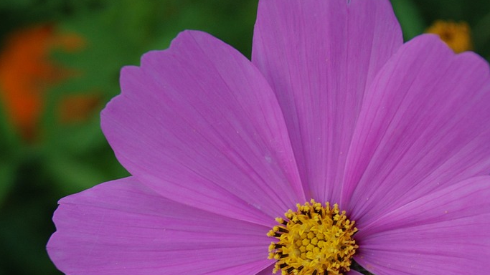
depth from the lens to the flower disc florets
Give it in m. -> 0.19 m
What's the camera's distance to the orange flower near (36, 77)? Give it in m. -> 0.33 m
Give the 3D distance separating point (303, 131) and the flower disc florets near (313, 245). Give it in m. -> 0.02 m
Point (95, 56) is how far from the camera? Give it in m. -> 0.27 m
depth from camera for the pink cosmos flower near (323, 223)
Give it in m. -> 0.19 m
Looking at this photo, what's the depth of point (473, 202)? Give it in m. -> 0.16 m
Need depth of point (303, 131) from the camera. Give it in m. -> 0.18 m
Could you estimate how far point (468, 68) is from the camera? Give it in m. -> 0.16 m
